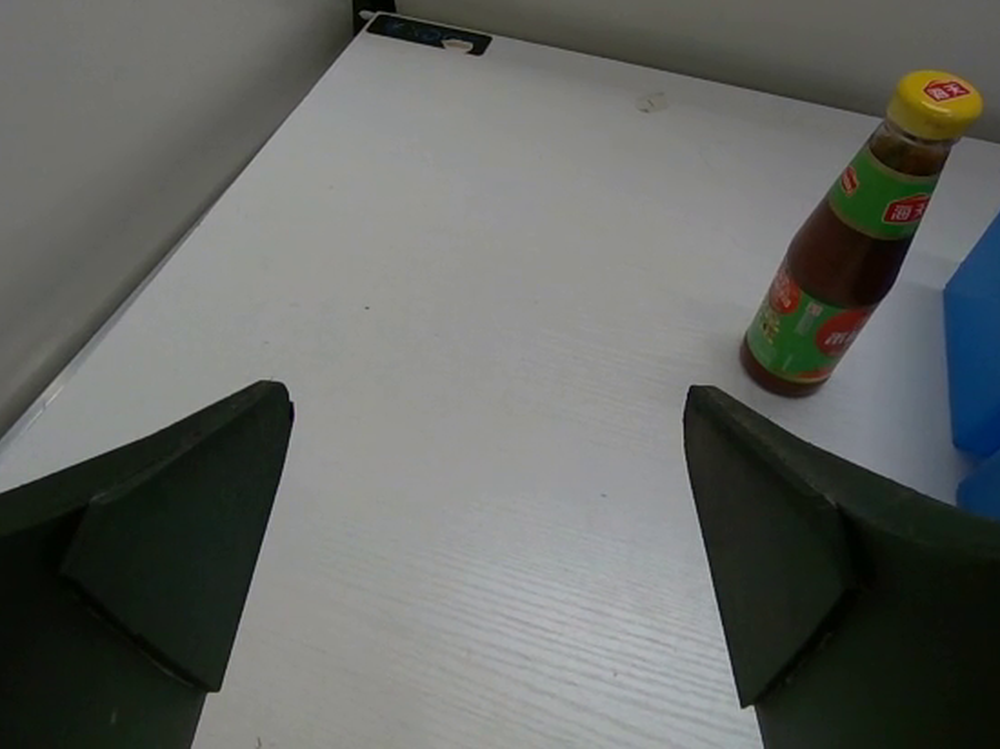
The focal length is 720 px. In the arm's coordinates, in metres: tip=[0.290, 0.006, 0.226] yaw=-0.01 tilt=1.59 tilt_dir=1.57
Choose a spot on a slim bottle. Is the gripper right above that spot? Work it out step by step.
Slim bottle: at (846, 253)
Going straight down, the gripper lands at: (458, 672)
Error right in the image ≈ 0.169 m
Error up in the image ≈ 0.156 m
Image right, in the arm's axes = (cos(yaw), sin(yaw)) = (cos(-0.01), sin(-0.01)) = (1.000, -0.010)
Image up, in the arm's axes = (-sin(yaw), cos(yaw)) = (0.010, 1.000)
Move = error right · image right + error up · image up = 0.169 · (1.000, -0.010) + 0.156 · (0.010, 1.000) = (0.171, 0.154) m
New position = tip + move = (0.290, 0.006) + (0.171, 0.154) = (0.461, 0.160) m
Length of the move = √(0.171² + 0.154²) = 0.230 m
Lined up (within 0.02 m)? 0.230 ≥ 0.02, so no
